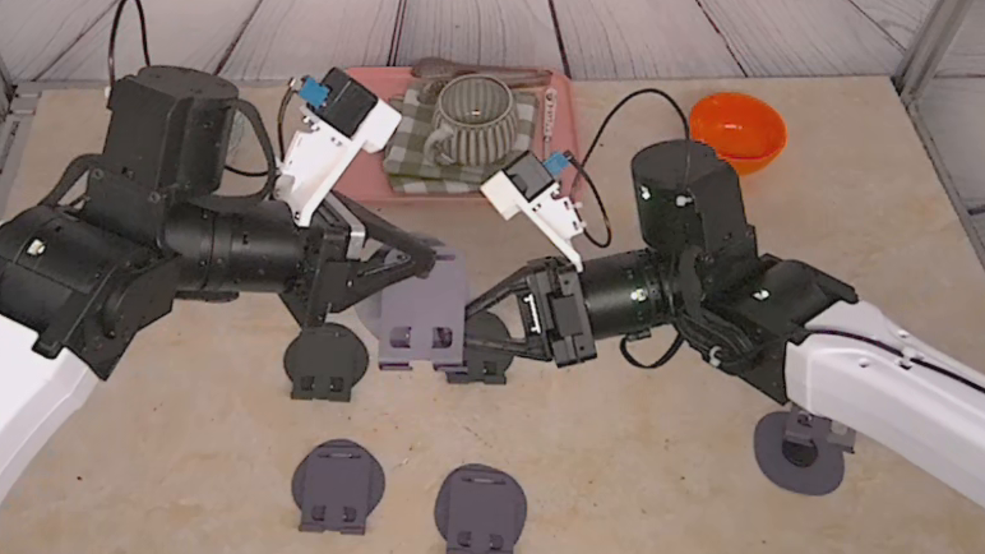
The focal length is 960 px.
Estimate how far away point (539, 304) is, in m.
0.668
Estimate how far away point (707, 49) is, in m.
1.241
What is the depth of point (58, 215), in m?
0.524
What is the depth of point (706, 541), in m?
0.869
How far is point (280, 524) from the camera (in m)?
0.877
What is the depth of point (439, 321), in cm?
64.6
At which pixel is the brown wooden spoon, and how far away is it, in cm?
(436, 68), 124.0 cm
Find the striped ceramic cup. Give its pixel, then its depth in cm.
(477, 130), 108.1 cm
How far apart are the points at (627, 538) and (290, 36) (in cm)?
69.5
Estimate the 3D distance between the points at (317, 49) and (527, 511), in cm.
62.1
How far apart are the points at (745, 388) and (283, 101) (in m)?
0.343
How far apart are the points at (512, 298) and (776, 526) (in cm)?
41.5
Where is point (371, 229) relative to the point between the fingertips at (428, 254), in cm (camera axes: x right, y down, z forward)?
-3.6, -2.0, -4.4
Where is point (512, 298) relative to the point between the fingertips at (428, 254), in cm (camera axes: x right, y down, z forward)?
6.0, 3.4, 3.7
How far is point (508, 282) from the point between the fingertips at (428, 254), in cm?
8.0
